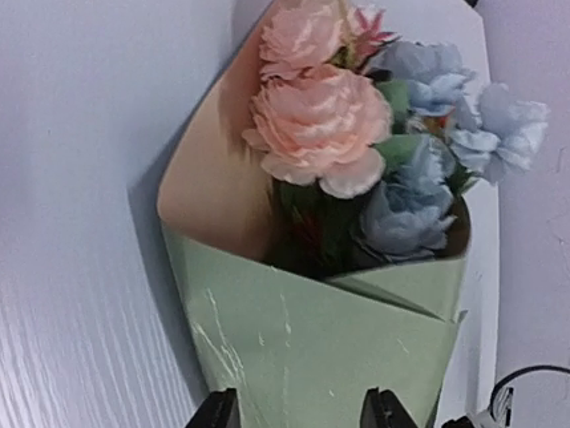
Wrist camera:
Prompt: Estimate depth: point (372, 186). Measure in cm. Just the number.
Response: 23.1

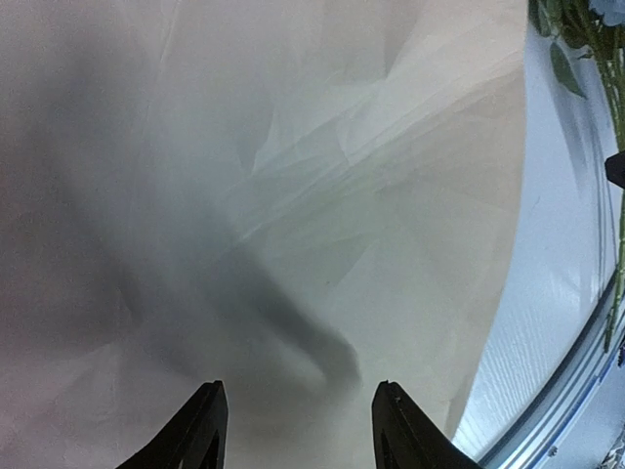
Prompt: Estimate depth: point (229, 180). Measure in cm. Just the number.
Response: 10.4

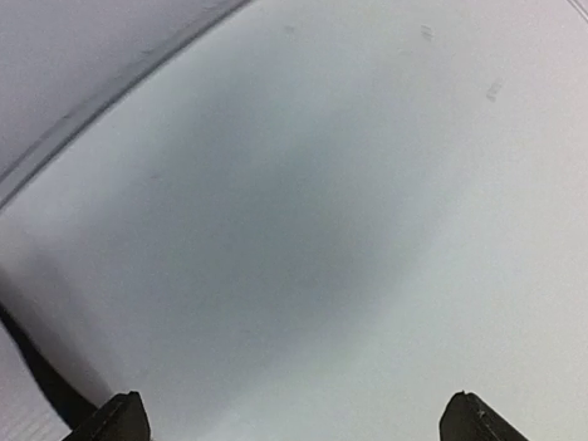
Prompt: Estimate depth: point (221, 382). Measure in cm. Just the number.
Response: 19.6

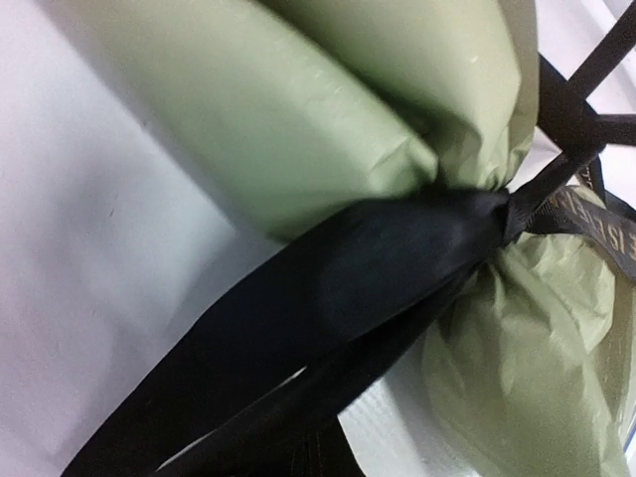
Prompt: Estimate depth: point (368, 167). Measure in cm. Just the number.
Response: 7.1

